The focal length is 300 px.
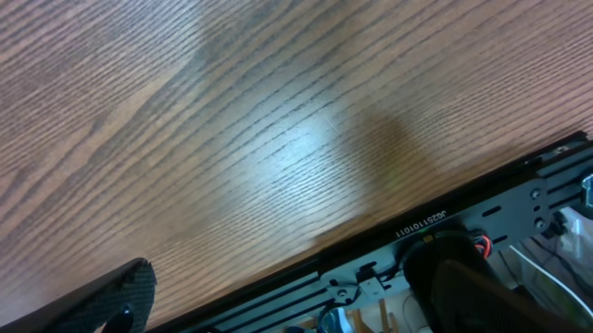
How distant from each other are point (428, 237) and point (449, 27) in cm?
15.1

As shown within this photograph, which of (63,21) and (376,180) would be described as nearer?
(63,21)

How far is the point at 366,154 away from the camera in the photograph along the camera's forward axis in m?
0.237

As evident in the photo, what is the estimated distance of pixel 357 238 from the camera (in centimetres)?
26.7

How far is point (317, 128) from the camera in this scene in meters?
0.220

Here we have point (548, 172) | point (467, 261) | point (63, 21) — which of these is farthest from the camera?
point (548, 172)

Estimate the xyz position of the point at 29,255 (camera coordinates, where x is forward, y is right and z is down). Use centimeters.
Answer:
(25.7, -22.9, 7.8)

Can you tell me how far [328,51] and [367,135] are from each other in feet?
0.231

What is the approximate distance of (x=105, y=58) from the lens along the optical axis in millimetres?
181

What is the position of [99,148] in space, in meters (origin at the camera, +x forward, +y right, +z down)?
(0.211, -0.138, -0.012)

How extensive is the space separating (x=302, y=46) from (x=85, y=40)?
0.128 meters

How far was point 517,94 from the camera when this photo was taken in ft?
0.726

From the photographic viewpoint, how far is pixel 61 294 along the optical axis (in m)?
0.286

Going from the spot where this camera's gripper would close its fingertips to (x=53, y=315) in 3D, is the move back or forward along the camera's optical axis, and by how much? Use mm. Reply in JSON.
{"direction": "back", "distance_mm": 36}

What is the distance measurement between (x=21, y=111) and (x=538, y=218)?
0.397 m

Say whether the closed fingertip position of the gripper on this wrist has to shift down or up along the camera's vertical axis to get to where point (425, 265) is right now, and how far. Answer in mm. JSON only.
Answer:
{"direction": "down", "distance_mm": 37}

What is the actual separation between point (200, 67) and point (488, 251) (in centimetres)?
27.3

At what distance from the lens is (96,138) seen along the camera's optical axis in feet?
0.679

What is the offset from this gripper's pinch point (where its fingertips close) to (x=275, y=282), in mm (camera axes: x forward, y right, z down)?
(198, -18, 80)

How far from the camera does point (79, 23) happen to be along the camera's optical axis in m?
0.170

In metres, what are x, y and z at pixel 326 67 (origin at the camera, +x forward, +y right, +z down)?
(0.197, 0.021, -0.065)

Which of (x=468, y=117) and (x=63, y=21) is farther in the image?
(x=468, y=117)

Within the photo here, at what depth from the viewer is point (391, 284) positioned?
0.218 meters

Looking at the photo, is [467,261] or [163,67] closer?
[163,67]

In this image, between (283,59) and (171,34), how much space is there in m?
0.068

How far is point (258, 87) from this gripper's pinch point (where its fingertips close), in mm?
138

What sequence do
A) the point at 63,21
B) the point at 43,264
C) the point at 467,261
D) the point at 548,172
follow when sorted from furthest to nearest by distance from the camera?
the point at 43,264 → the point at 548,172 → the point at 467,261 → the point at 63,21
